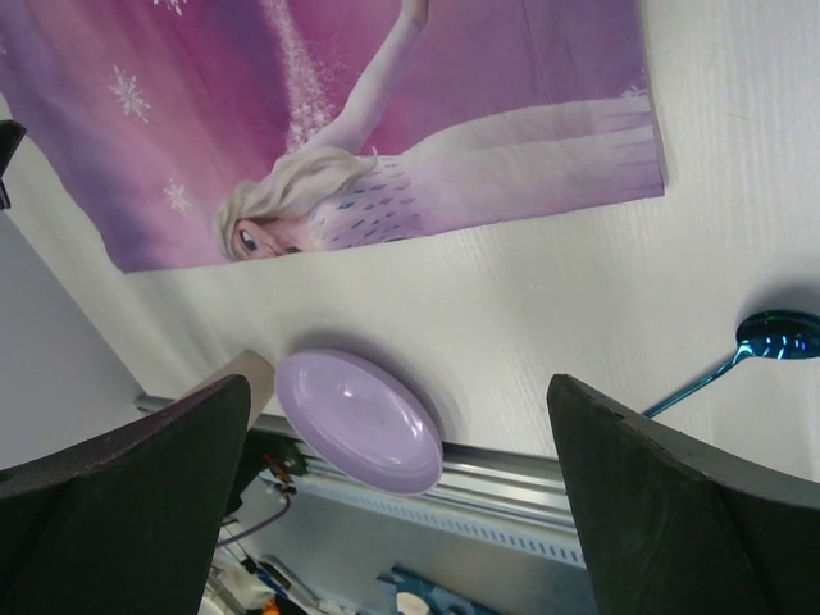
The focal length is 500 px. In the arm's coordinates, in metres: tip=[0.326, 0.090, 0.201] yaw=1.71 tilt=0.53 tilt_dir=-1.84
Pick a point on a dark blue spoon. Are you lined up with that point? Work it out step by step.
Dark blue spoon: at (778, 333)
Going straight down, the gripper lands at: (559, 168)
Error right in the image: about 0.131 m
Error up in the image: about -0.060 m
Image right, in the arm's axes = (cos(yaw), sin(yaw)) = (cos(1.71), sin(1.71)) = (-0.139, 0.990)
Image up, in the arm's axes = (-sin(yaw), cos(yaw)) = (-0.990, -0.139)
Move = error right * image right + error up * image up = 0.131 * (-0.139, 0.990) + (-0.060) * (-0.990, -0.139) = (0.041, 0.138) m
Target = tip + move = (0.326, 0.090) + (0.041, 0.138) = (0.367, 0.228) m
Distance to move = sqrt(0.041^2 + 0.138^2) = 0.144 m
Lined up (within 0.02 m)? 0.144 >= 0.02, so no
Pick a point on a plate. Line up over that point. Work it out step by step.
Plate: at (346, 406)
Going straight down, the gripper lands at: (559, 168)
Error right in the image: about -0.171 m
Error up in the image: about -0.305 m
Image right, in the arm's axes = (cos(yaw), sin(yaw)) = (cos(1.71), sin(1.71)) = (-0.139, 0.990)
Image up, in the arm's axes = (-sin(yaw), cos(yaw)) = (-0.990, -0.139)
Move = error right * image right + error up * image up = -0.171 * (-0.139, 0.990) + (-0.305) * (-0.990, -0.139) = (0.326, -0.127) m
Target = tip + move = (0.326, 0.090) + (0.326, -0.127) = (0.652, -0.037) m
Distance to move = sqrt(0.326^2 + (-0.127)^2) = 0.350 m
Already lined up (within 0.02 m)? 0.350 >= 0.02, so no
